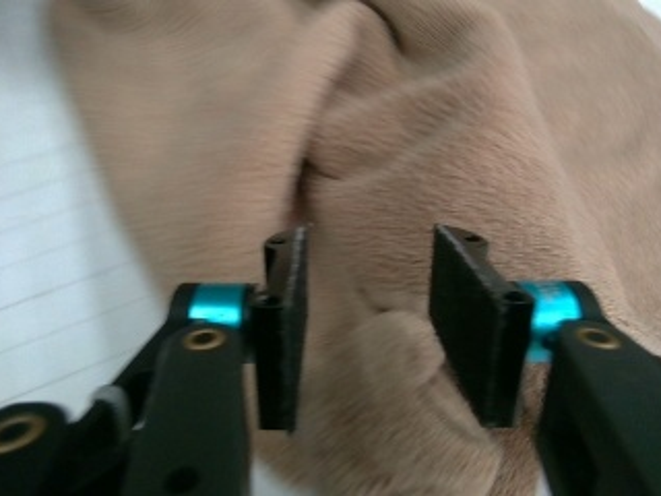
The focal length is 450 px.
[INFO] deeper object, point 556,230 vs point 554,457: point 556,230
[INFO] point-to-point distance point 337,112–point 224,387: 16 centimetres
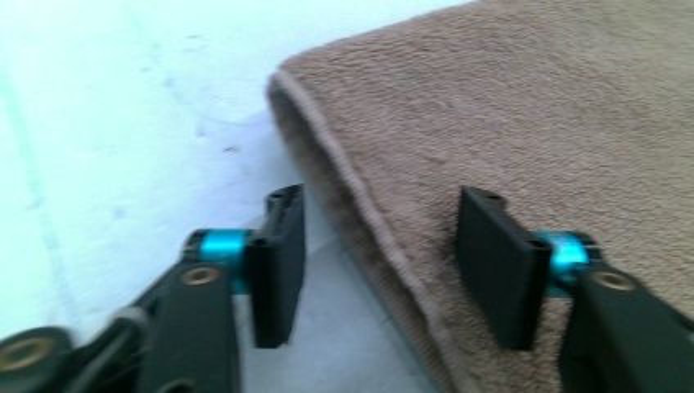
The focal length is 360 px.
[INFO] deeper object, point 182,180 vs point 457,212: point 182,180
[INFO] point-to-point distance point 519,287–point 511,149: 6 centimetres
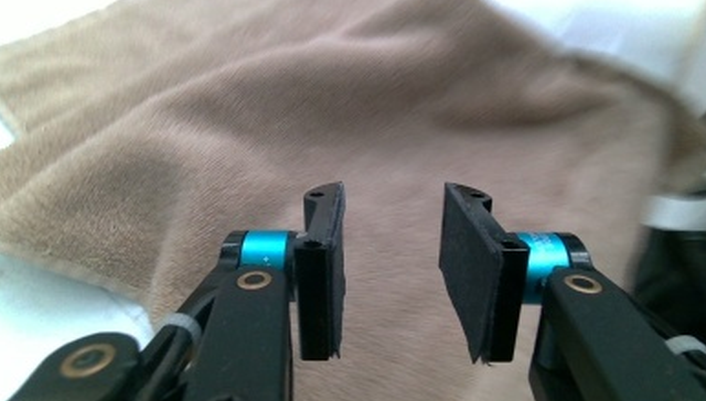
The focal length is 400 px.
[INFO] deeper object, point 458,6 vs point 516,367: point 458,6
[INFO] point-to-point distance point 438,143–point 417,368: 14 centimetres
